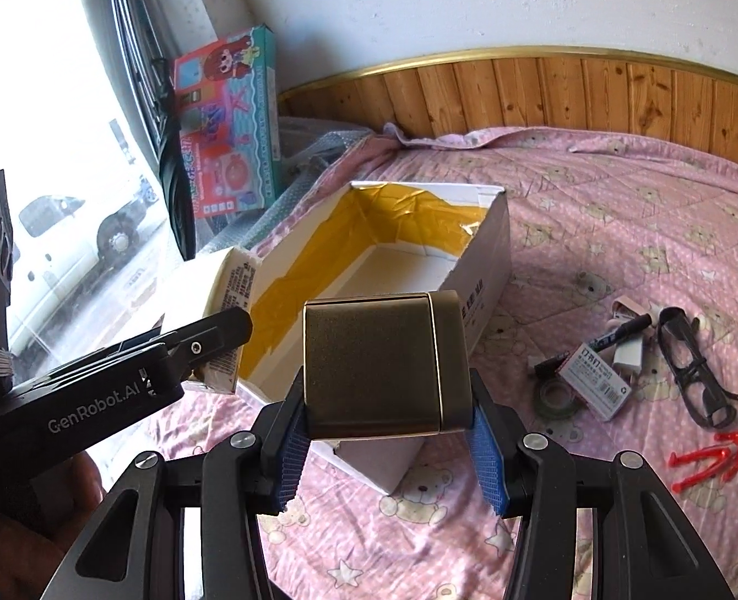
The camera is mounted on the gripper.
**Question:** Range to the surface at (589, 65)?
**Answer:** Approx. 41.1 cm

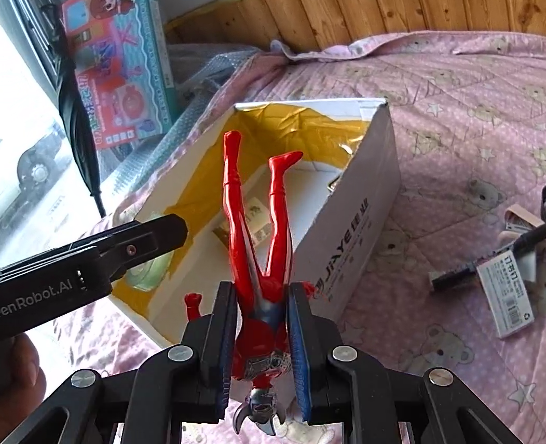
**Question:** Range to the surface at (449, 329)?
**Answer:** Approx. 24.6 cm

